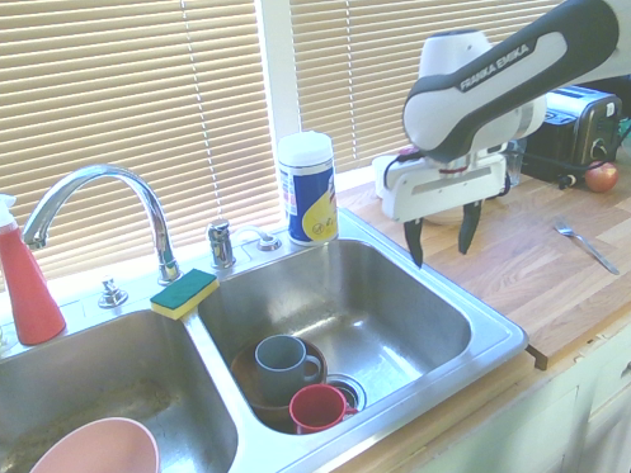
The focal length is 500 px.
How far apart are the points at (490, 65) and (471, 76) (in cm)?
2.4
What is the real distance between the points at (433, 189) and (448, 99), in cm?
21.8
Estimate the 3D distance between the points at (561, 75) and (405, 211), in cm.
32.3
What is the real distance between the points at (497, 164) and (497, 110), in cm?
27.8
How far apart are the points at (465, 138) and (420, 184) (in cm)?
18.6
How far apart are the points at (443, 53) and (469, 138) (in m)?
0.15
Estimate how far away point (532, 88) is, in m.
0.45
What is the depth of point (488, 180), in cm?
75.2
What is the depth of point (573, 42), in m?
0.41
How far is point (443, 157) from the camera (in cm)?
55.5
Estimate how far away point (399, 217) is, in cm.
70.3
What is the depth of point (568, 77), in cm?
43.0
